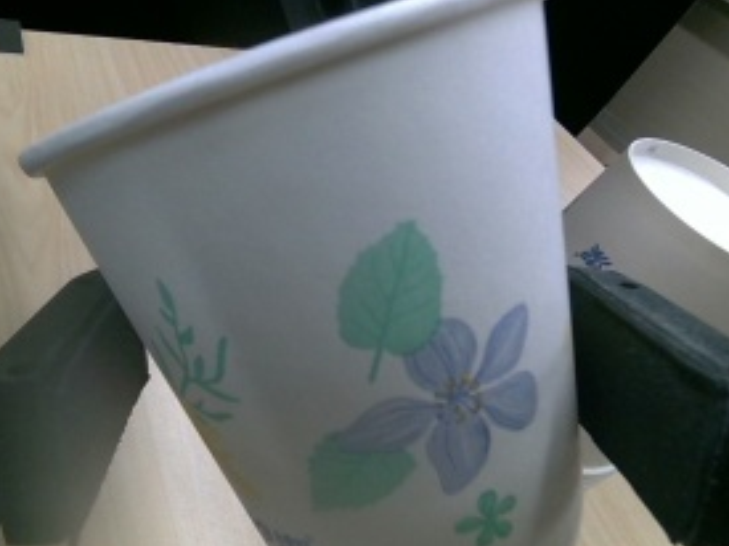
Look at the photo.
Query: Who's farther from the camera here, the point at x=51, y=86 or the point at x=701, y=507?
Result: the point at x=51, y=86
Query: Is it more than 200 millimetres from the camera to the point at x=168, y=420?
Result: yes
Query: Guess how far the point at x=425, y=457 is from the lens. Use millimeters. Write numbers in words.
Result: sixty-four millimetres
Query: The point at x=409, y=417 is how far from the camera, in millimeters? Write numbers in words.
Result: sixty-two millimetres
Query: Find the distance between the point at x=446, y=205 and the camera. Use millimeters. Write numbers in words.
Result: fifty-two millimetres
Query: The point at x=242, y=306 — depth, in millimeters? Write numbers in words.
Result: fifty-four millimetres
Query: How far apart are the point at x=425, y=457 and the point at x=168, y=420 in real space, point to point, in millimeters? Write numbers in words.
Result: two hundred nine millimetres
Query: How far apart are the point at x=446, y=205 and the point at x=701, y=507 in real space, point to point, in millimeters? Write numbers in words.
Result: forty-seven millimetres
